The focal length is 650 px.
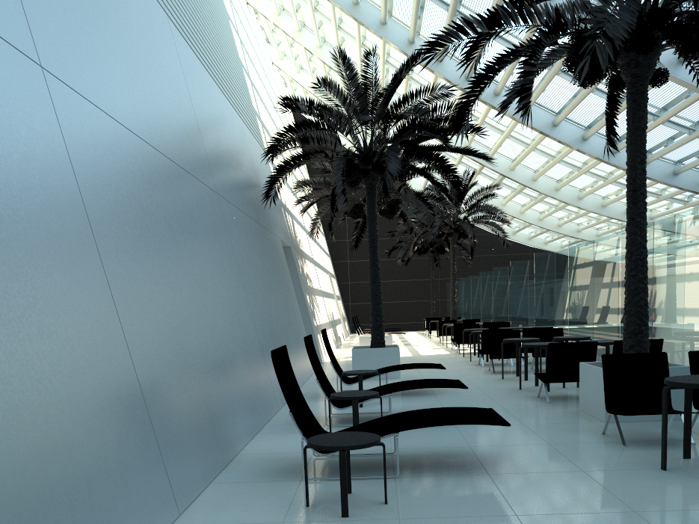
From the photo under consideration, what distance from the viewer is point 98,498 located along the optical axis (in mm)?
3542

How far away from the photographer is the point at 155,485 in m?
4.36

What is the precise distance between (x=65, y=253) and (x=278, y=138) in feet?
33.4

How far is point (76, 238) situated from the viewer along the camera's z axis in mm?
4456

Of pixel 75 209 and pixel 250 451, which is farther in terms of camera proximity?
pixel 250 451

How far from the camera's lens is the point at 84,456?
3.55 metres

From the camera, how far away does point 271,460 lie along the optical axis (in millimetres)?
6284

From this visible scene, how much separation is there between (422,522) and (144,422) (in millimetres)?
2082

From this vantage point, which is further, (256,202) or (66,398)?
(256,202)

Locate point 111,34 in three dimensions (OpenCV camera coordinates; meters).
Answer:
(-2.29, -2.15, 6.88)

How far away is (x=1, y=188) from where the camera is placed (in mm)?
3716

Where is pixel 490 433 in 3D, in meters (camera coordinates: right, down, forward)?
(1.61, 1.93, 7.22)

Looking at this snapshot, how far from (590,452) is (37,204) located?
512cm

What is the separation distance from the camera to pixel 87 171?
5.06 meters

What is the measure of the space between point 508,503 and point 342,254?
34.4 m

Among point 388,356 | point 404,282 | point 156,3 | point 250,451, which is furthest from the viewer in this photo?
point 404,282

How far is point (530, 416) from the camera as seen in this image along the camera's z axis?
322 inches

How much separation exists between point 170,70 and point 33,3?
4117 mm

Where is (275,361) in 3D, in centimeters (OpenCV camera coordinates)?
(-64, 85, 561)

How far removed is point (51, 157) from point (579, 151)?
18.0 m

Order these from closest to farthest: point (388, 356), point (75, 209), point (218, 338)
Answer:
point (75, 209), point (218, 338), point (388, 356)

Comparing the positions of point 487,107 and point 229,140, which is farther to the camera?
point 487,107

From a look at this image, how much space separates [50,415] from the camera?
3364 millimetres
